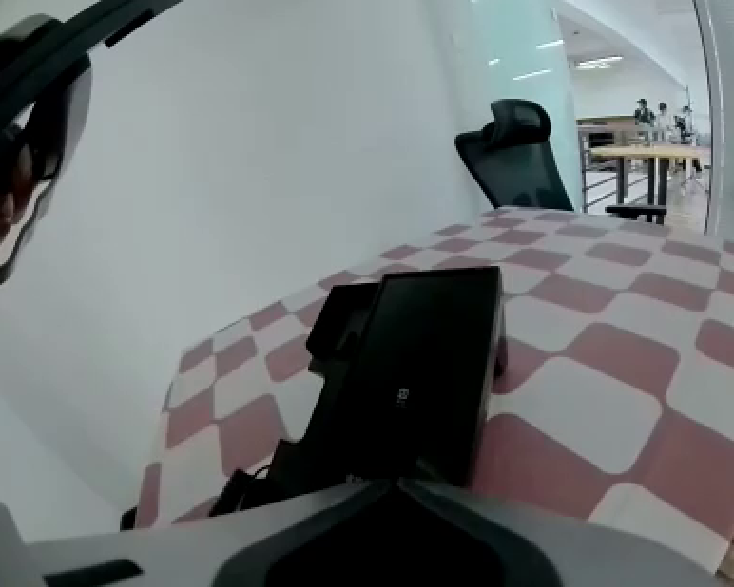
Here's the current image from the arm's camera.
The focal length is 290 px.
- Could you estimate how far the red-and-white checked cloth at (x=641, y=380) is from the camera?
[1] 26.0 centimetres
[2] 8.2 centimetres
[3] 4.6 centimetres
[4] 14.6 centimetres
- 4
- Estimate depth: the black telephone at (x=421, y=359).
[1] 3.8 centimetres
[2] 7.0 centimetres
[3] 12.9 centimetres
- 3
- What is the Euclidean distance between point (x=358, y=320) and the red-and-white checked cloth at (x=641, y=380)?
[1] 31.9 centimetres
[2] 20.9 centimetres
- 2
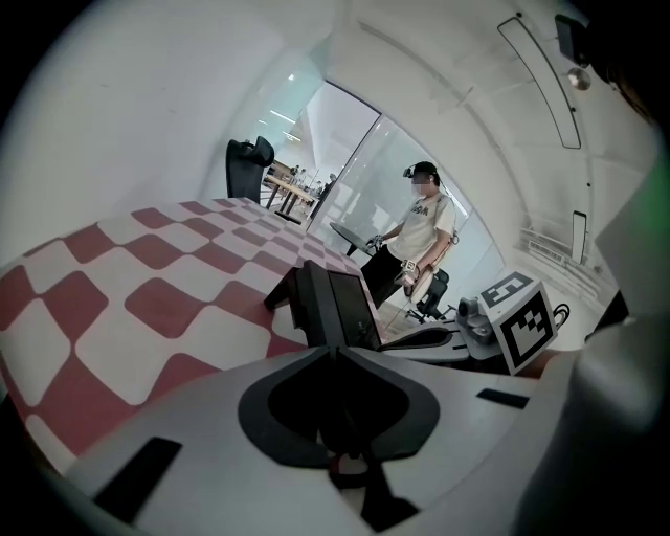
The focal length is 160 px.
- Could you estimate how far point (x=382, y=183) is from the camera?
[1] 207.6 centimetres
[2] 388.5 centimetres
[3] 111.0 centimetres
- 1
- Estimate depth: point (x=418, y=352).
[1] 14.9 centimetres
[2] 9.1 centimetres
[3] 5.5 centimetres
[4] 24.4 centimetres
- 1
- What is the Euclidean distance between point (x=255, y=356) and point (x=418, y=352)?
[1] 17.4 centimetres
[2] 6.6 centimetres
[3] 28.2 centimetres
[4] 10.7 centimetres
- 1
